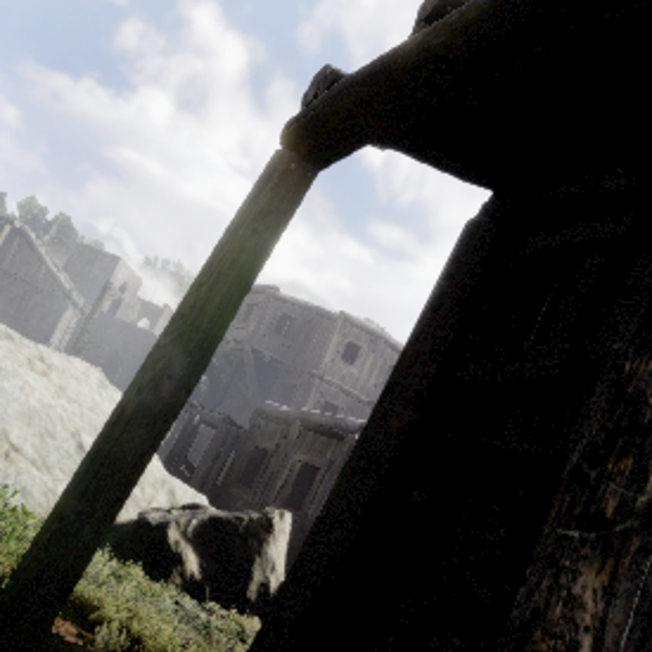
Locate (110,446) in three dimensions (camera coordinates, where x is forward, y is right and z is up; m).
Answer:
(5.80, -1.69, -0.92)

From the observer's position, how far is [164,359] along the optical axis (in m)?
5.95

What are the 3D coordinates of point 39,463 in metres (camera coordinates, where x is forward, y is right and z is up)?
(10.32, -4.02, -1.90)

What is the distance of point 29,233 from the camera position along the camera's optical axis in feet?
151

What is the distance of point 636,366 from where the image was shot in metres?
1.94

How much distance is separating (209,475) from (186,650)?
38.8 feet

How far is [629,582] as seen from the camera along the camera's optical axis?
5.75ft

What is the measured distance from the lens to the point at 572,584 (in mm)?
1792

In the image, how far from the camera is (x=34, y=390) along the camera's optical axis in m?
11.1

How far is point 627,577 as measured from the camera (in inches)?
69.2

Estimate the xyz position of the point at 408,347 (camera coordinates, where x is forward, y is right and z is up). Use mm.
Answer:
(7021, 659, -148)

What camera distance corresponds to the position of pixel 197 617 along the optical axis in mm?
9123

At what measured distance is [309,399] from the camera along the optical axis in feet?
106
